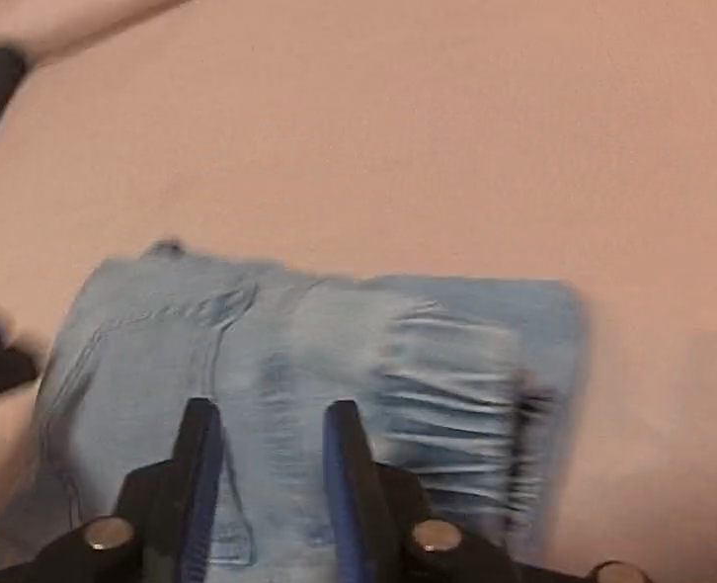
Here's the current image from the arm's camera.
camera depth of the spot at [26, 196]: 46.0 centimetres.
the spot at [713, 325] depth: 19.5 centimetres.
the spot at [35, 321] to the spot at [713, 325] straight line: 37.1 centimetres.
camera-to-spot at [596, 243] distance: 23.3 centimetres.
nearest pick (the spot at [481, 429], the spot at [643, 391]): The spot at [481, 429].
